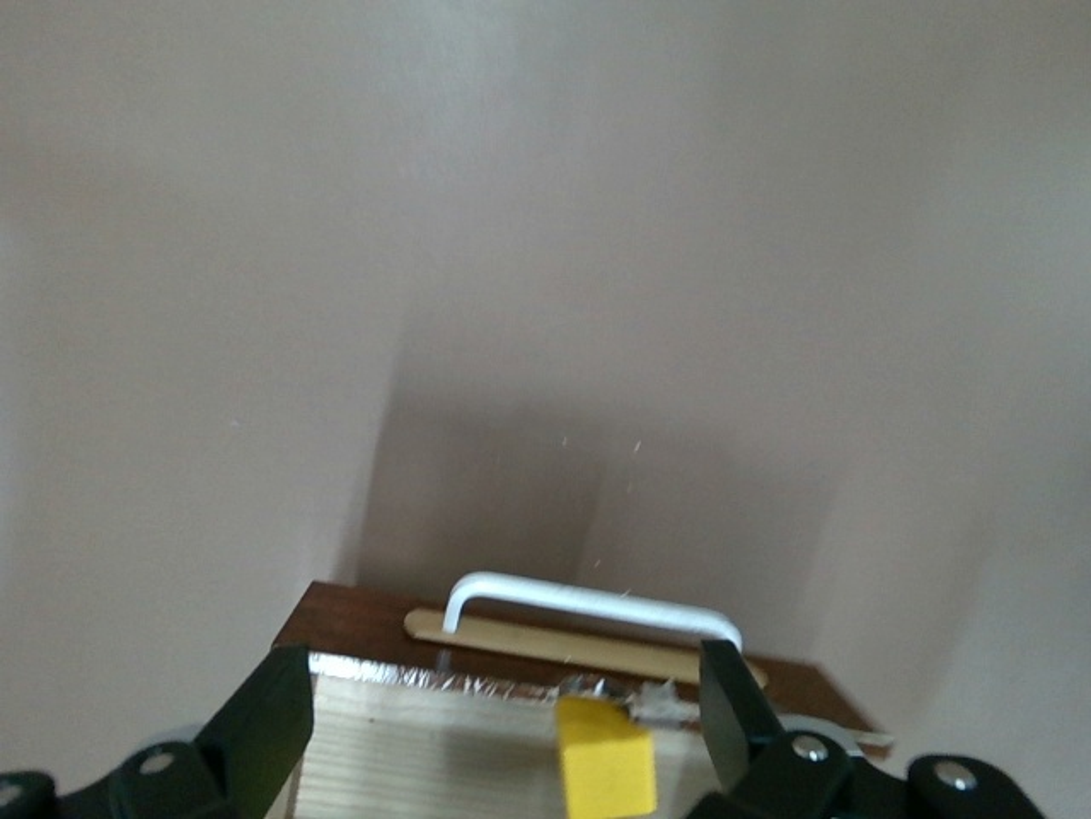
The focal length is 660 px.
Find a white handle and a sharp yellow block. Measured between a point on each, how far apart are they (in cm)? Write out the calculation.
White handle: pixel (483, 584), depth: about 35.2 cm
Sharp yellow block: pixel (607, 755), depth: about 34.9 cm
Difference across the image: about 11.2 cm
Depth difference = 35.2 - 34.9 = 0.3 cm
Distance = sqrt(difference across the image^2 + depth difference^2) = sqrt(11.2^2 + 0.3^2) = 11.2 cm
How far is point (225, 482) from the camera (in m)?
0.474
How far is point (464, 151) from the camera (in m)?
0.442
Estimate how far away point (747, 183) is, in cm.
46.3
